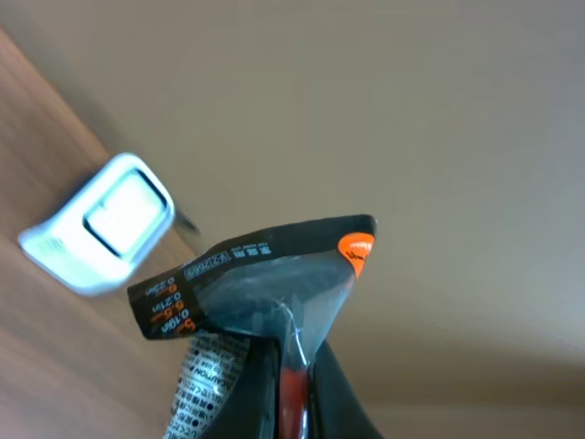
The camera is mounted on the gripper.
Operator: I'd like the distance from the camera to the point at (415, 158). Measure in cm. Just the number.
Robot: 45
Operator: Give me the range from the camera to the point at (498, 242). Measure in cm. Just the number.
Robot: 52
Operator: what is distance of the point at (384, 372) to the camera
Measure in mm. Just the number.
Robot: 820
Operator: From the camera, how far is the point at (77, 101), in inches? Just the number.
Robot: 19
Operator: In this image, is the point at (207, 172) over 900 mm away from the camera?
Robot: Nope
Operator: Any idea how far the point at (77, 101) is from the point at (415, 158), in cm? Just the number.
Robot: 40
